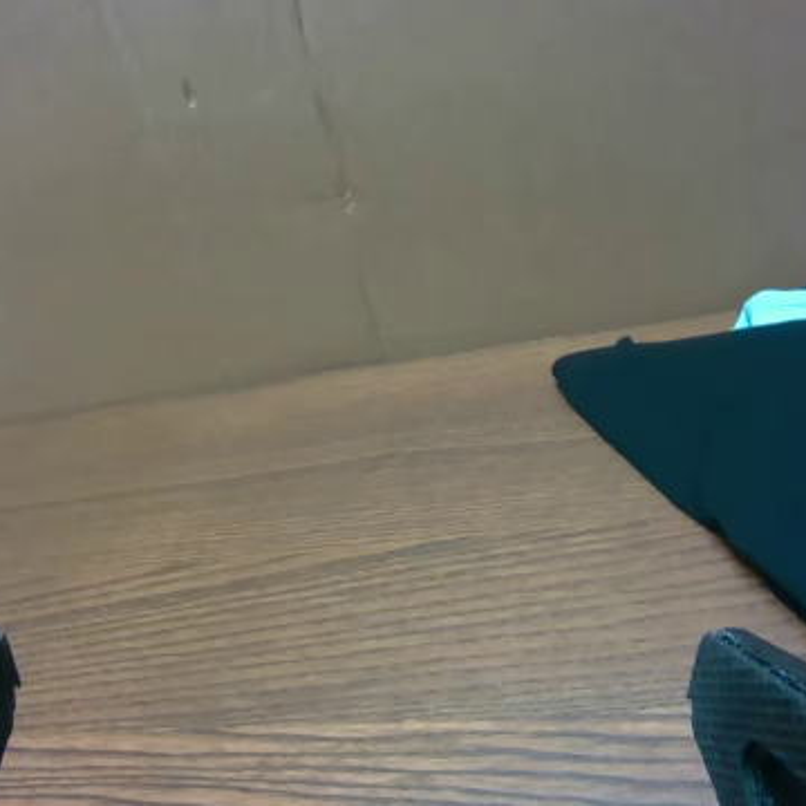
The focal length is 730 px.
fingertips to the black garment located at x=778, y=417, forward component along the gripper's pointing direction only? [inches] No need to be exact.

12 in

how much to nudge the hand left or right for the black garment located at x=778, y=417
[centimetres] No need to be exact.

24 cm to the right

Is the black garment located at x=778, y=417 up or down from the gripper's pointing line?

down

